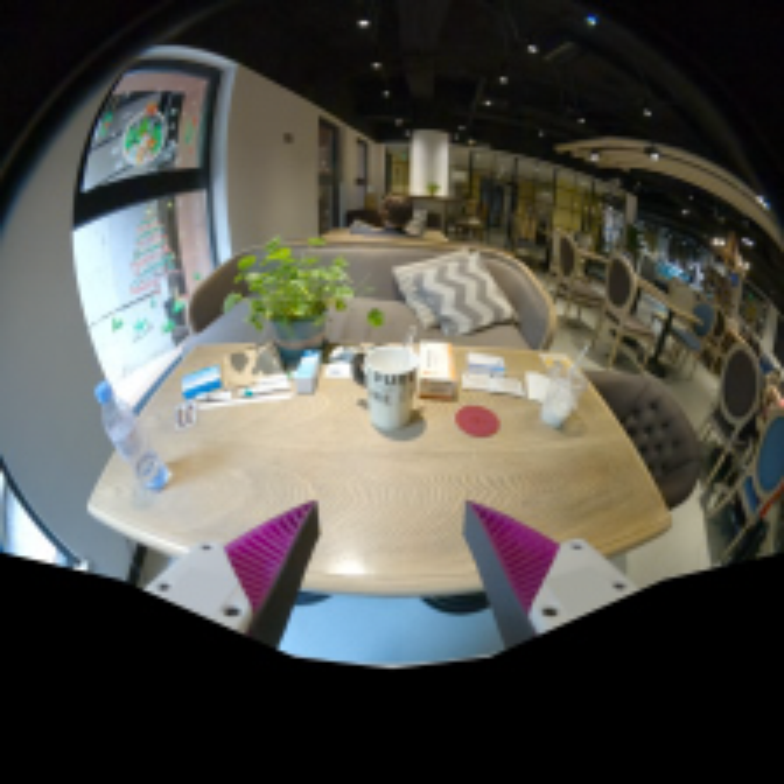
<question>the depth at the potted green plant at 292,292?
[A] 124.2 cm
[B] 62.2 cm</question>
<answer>[B] 62.2 cm</answer>
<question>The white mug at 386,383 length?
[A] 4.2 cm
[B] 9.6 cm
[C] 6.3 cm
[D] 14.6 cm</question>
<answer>[D] 14.6 cm</answer>
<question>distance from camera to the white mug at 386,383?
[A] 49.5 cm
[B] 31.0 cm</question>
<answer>[A] 49.5 cm</answer>
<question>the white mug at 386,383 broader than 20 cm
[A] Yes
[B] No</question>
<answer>[B] No</answer>
